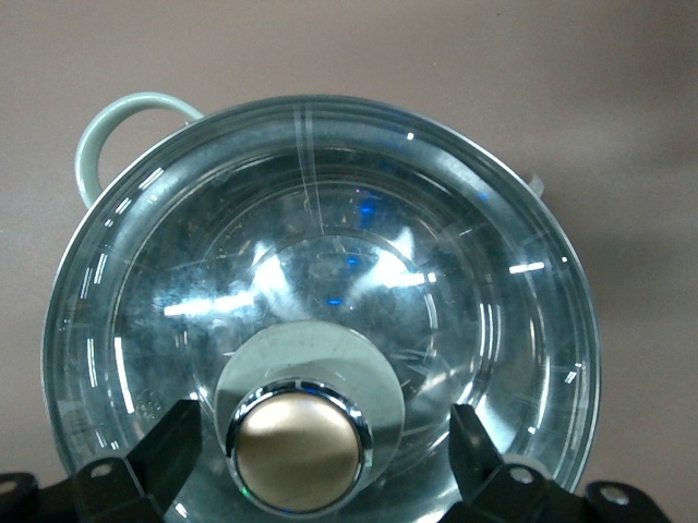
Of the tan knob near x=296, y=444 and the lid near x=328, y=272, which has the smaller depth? the tan knob
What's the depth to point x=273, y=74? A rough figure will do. Around 30 cm.
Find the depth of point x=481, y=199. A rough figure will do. That's 18 cm.
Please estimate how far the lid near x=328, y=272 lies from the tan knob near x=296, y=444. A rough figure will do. Somewhere around 9 cm.
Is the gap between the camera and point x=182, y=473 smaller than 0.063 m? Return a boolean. False
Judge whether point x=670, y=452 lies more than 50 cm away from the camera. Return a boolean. False
